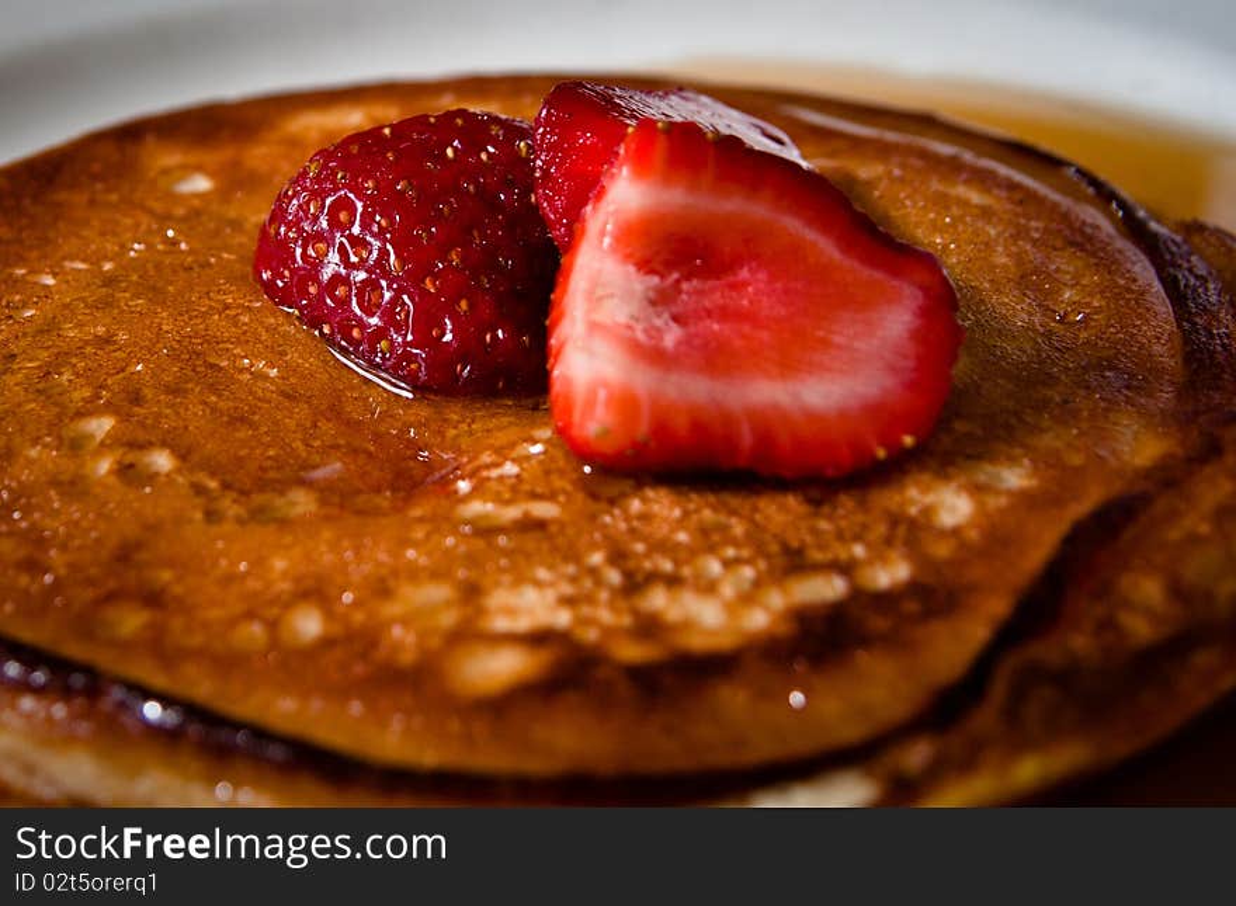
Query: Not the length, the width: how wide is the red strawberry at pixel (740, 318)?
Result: The width of the red strawberry at pixel (740, 318) is 3.2 cm.
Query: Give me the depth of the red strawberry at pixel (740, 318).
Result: From where the picture was taken, the red strawberry at pixel (740, 318) is about 15.5 cm away.
